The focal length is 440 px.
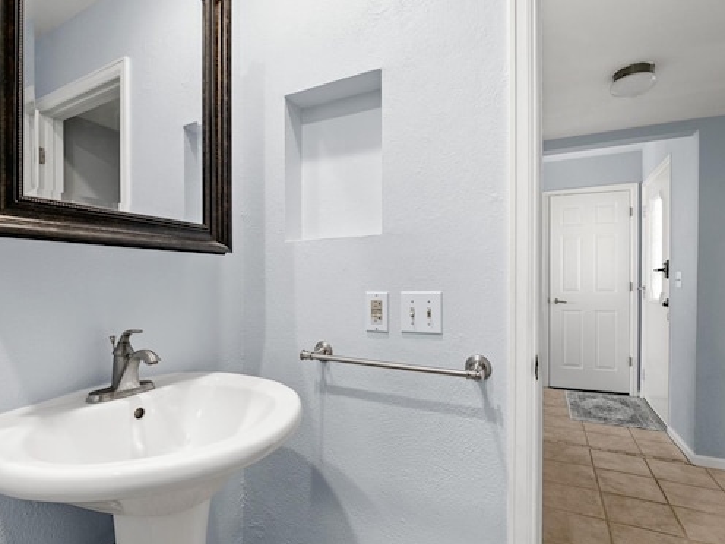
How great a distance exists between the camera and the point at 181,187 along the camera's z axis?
1116mm

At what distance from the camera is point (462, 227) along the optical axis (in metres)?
1.06

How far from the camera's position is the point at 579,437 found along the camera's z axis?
3178mm

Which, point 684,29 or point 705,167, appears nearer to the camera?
point 684,29

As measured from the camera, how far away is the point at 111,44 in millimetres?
962

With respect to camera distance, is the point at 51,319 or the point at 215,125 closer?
the point at 51,319

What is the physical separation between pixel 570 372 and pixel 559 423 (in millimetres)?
1085

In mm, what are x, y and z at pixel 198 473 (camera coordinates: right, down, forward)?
(-232, 281, 608)

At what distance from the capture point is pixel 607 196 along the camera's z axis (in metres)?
4.27

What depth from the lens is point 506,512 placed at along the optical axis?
3.33 ft

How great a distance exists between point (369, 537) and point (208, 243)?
89 centimetres

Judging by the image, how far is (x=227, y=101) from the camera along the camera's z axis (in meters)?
1.20

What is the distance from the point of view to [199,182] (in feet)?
3.77

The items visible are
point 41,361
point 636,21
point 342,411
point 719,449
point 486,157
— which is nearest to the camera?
point 41,361

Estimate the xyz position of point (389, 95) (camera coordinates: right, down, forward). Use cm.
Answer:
(7, -46, 113)

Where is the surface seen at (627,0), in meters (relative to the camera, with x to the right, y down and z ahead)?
(1.06, -1.09, 1.78)

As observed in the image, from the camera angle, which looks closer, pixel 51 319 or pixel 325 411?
pixel 51 319

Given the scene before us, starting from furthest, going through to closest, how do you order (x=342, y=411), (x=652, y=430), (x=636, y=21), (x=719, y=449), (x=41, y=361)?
(x=652, y=430), (x=719, y=449), (x=636, y=21), (x=342, y=411), (x=41, y=361)

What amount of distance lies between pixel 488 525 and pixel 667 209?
10.8 feet

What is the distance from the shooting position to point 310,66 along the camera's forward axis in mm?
1244

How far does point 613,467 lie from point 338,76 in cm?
279

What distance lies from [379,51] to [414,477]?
1.10 metres

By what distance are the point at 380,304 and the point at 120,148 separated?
73 cm
